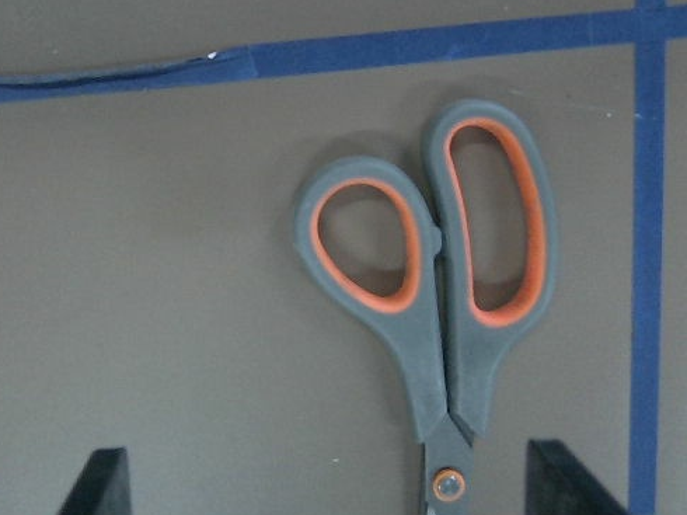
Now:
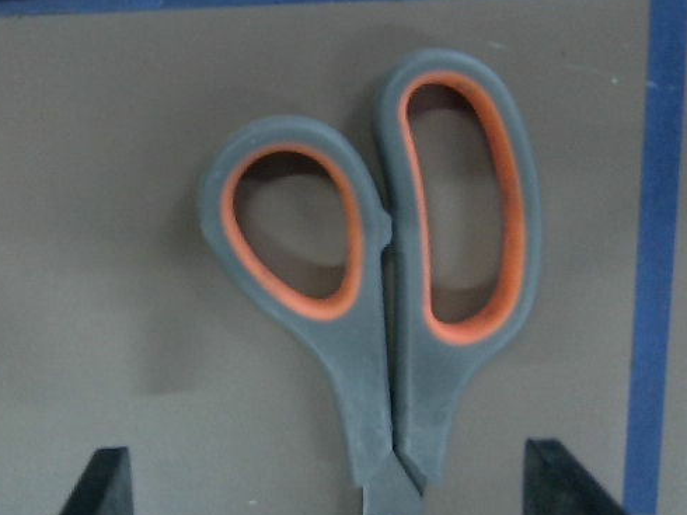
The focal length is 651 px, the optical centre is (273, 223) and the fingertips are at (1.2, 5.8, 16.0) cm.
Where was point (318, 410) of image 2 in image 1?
[386, 384]
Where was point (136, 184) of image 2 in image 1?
[241, 214]
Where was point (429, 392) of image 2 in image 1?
[475, 364]
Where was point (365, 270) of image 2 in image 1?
[422, 273]
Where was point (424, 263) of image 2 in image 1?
[467, 265]
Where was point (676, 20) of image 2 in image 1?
[655, 65]
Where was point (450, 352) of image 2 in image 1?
[490, 333]
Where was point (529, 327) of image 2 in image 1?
[550, 310]
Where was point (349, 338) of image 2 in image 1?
[411, 326]
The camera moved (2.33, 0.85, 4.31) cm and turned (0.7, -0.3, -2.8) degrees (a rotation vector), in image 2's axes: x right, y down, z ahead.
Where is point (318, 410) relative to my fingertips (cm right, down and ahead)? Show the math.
Same point in image 1: (386, 384)
Lens distortion: small
With the camera's turn undone = (386, 384) rotated by (-0.7, 0.3, 2.8) degrees = (382, 398)
Shift in x = 382 − 318 = 64 px
Pixels from centre = 382 − 273 = 109 px
Depth = (focal length × move right − pixels from centre × move ahead) / shift = (651 × 2.33 − 109 × 4.31) / 64 = (1516.83 − 469.79) / 64 = 1047.04 / 64 = 16.4 cm
Right of the camera = (x − centre x) × depth / focal length = (318 − 273) × 16.4 / 651 = 1.1 cm
Down from the camera = (y − centre y) × depth / focal length = (410 − 223) × 16.4 / 651 = 4.7 cm
From the fingertips = (right, down, depth) − fingertips = (1.1, 4.7, 16.4) − (1.2, 5.8, 16.0) = (-0.1, -1.1, 0.4) cm
Between the fingers? maybe
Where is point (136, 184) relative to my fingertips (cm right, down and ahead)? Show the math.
Same point in image 1: (241, 214)
Lens distortion: small
With the camera's turn undone = (241, 214) rotated by (-0.7, 0.3, 2.8) degrees = (245, 220)
Shift in x = 245 − 136 = 109 px
Pixels from centre = 245 − 273 = -28 px
Depth = (focal length × move right − pixels from centre × move ahead) / shift = (651 × 2.33 − (-28) × 4.31) / 109 = (1516.83 − (-120.68)) / 109 = 1637.51 / 109 = 15.0 cm
Right of the camera = (x − centre x) × depth / focal length = (136 − 273) × 15.0 / 651 = -3.2 cm
Down from the camera = (y − centre y) × depth / focal length = (184 − 223) × 15.0 / 651 = -0.9 cm
From the fingertips = (right, down, depth) − fingertips = (-3.2, -0.9, 15.0) − (1.2, 5.8, 16.0) = (-4.4, -6.7, -1.0) cm
Between the fingers? no
